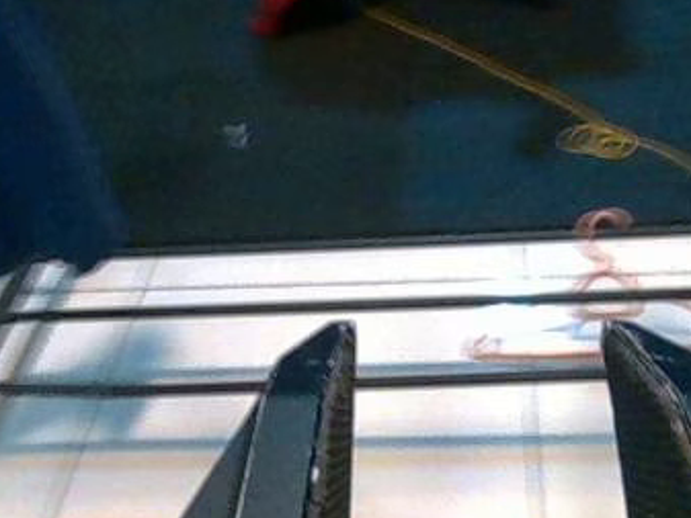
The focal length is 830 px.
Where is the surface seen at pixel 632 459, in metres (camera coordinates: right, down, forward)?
(0.035, 0.025, 0.101)

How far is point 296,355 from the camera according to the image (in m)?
0.10

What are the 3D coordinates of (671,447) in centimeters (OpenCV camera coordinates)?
(3.4, 2.0, 8.5)

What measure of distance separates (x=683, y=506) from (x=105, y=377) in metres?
1.04

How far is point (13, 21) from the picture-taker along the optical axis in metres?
0.64

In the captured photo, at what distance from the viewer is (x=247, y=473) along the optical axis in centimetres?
8.2

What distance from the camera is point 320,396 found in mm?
92

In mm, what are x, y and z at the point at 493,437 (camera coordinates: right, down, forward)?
(165, 198, 923)

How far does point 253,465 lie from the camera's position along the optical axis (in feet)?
0.27

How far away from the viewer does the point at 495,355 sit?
1.00 m

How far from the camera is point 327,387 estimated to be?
9.4 centimetres

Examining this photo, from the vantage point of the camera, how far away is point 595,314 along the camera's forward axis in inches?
40.40

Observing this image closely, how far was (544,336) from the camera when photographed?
1012mm
